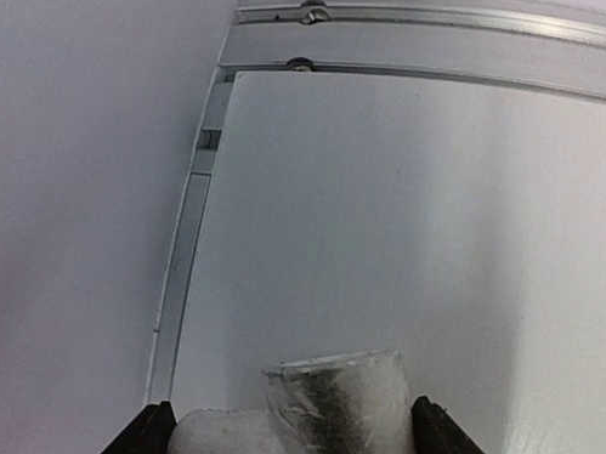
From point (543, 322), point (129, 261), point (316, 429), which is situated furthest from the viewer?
point (129, 261)

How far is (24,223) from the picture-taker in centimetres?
8.6

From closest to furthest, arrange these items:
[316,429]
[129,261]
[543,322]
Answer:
[316,429], [543,322], [129,261]

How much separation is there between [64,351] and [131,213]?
4.8 centimetres

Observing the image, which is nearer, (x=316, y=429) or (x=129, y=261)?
(x=316, y=429)

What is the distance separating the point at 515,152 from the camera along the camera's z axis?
0.360ft

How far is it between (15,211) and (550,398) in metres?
0.148

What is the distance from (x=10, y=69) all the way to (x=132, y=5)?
48 millimetres

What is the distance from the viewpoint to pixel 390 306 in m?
0.113

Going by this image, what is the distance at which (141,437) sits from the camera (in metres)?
0.076

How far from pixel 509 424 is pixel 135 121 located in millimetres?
142

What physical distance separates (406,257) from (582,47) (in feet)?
0.328

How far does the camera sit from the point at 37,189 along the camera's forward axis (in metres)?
0.088

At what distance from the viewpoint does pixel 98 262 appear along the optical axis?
0.112 meters

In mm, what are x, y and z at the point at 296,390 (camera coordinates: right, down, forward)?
(-1, 34, 82)

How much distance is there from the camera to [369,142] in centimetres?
12.3

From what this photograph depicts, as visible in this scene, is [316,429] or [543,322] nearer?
[316,429]

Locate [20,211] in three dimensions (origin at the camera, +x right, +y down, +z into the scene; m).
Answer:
(-0.069, -0.003, 0.084)

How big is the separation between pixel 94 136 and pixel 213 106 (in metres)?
0.053

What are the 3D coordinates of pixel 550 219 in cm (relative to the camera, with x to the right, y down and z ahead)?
(7.1, -0.2, 10.4)

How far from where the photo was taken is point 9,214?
81mm

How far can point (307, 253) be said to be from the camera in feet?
0.400
